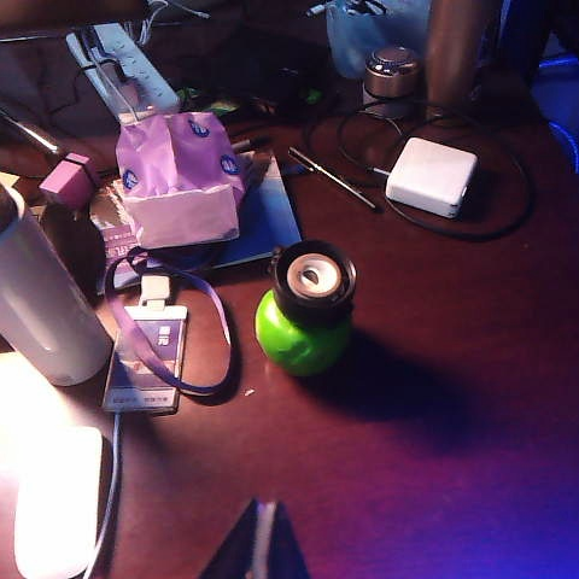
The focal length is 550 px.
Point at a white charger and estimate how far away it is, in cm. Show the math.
Pixel: (430, 177)
Endpoints: (395, 164), (466, 187)
Size in the image = √((466 - 395)² + (187 - 164)²) = 75 px
Actual size ≈ 7.9 cm
Depth = focal length × actual size / size in the image = 550 × 7.9 / 75 = 57.9 cm
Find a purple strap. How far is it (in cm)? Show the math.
Pixel: (132, 332)
Endpoints: (137, 355), (208, 284)
Size in the image = √((208 - 137)² + (355 - 284)²) = 100 px
Actual size ≈ 9.5 cm
Depth = focal length × actual size / size in the image = 550 × 9.5 / 100 = 52.2 cm
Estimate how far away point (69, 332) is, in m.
0.435
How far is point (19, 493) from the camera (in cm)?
41.0
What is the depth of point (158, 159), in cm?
51.0
